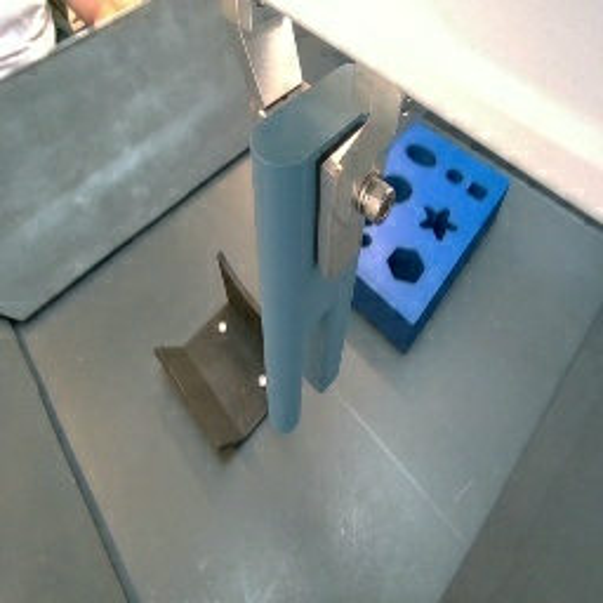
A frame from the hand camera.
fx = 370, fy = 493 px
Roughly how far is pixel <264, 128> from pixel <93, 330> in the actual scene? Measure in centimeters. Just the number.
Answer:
43.9
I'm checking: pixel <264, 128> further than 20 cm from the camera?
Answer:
nope
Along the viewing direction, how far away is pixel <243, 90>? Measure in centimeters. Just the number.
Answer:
60.1
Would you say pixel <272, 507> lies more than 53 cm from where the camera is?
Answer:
nope
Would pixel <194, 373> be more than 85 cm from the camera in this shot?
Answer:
nope
